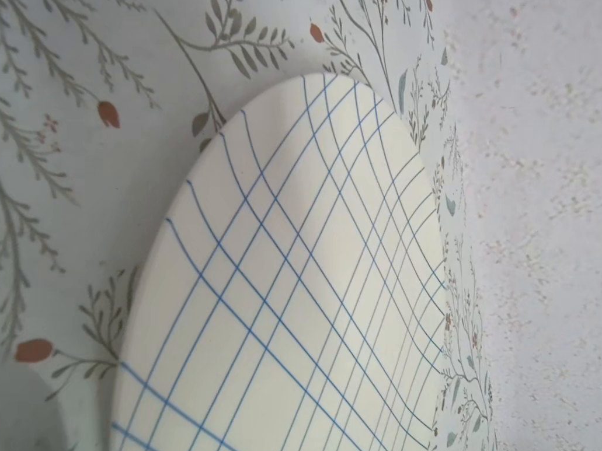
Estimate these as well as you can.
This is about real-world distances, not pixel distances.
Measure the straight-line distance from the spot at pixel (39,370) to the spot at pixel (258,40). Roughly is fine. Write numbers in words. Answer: one hundred twenty-eight millimetres
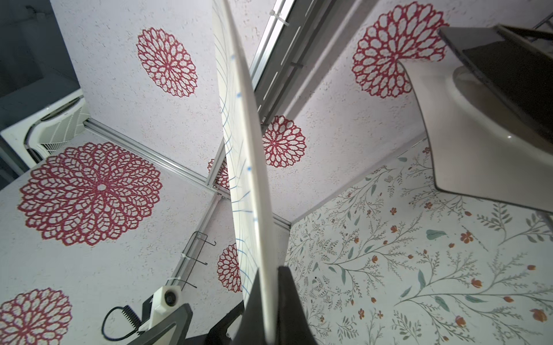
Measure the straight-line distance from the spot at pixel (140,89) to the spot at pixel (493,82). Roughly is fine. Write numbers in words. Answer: seven hundred sixty-six millimetres
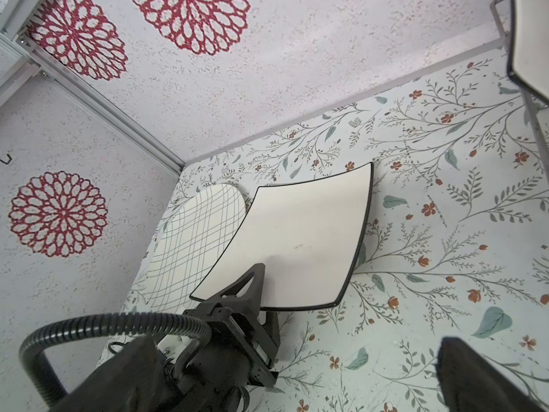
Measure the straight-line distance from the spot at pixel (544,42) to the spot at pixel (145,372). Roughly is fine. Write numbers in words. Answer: one hundred ninety-six millimetres
